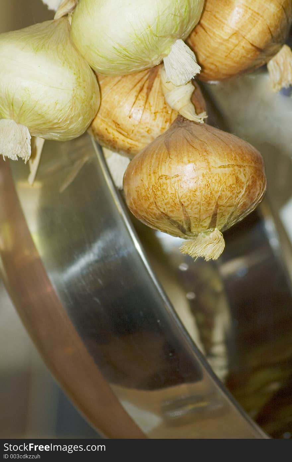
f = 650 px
How wide should I open the fingers to get around the onion tail tuft @ column 181, row 99, in millimeters? Return JSON.
=> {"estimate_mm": 15}
Please estimate the real-world length of the onion tail tuft @ column 181, row 99, taking its longest visible dimension. Report lengths in millimeters. Return JSON.
=> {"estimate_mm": 33}
The onion tail tuft @ column 181, row 99 is how far from the camera, in millimeters? Return JSON.
=> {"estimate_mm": 325}
